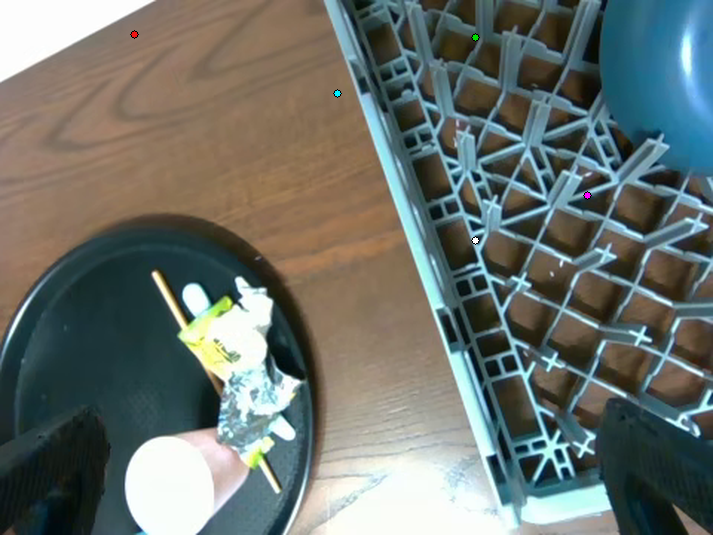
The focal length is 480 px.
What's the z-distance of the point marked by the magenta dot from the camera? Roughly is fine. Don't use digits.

thirty-seven centimetres

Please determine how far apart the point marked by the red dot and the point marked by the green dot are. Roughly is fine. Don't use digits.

thirty-seven centimetres

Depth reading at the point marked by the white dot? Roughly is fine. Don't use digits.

thirty-nine centimetres

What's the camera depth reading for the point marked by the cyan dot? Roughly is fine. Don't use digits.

forty-five centimetres

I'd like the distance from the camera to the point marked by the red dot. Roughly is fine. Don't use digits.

fifty-two centimetres

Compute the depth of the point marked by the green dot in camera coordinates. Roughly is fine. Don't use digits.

forty-one centimetres

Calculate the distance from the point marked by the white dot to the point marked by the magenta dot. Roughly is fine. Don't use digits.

nine centimetres

